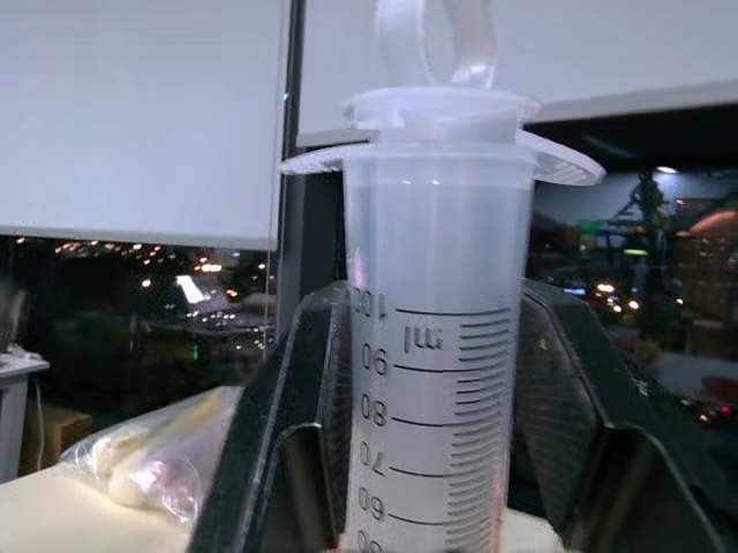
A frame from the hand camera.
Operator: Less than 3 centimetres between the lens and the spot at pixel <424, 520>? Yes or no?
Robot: no
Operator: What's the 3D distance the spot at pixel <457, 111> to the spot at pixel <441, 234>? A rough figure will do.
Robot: 2 centimetres
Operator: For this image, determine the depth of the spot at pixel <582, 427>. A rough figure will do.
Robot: 6 centimetres
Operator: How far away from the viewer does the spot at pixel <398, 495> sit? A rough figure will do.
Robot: 8 centimetres
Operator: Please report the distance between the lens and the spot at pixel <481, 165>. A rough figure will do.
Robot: 7 centimetres
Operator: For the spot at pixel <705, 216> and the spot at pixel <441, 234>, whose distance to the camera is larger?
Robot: the spot at pixel <705, 216>
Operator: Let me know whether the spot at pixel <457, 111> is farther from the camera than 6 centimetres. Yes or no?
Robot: yes
